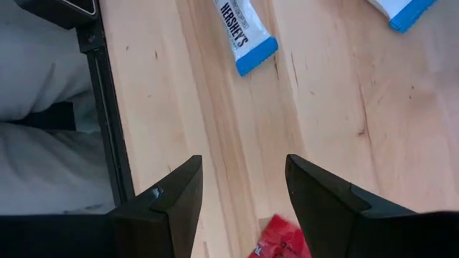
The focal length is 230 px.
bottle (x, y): Not in frame.
the red packet at (282, 241) offset above or below gripper aim (wrist camera): Down by 0.08 m.
